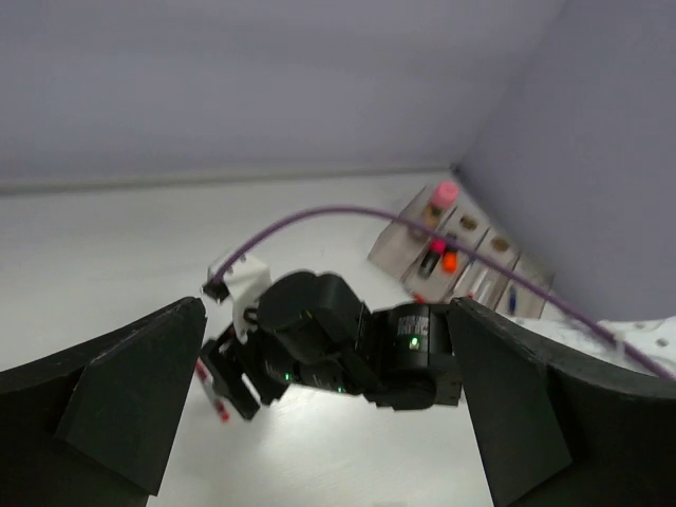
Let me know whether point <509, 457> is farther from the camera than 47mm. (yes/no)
yes

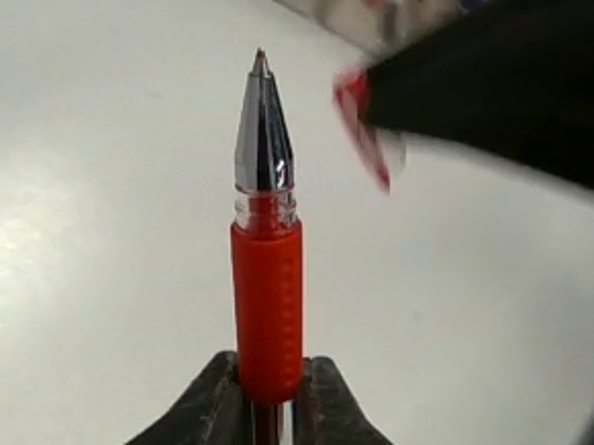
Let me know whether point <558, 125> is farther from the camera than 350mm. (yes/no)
no

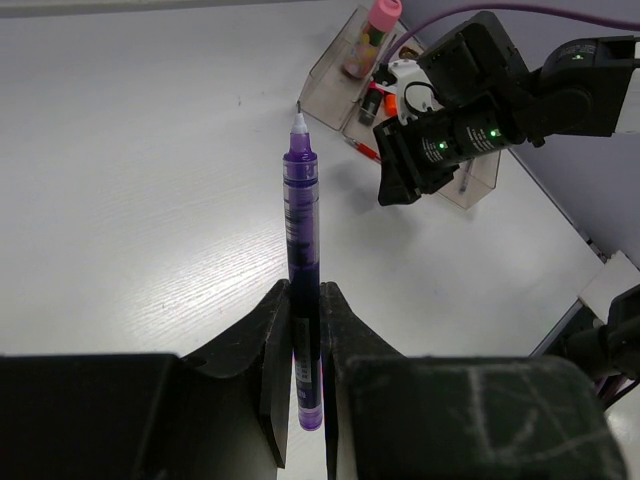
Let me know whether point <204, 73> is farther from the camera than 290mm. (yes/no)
yes

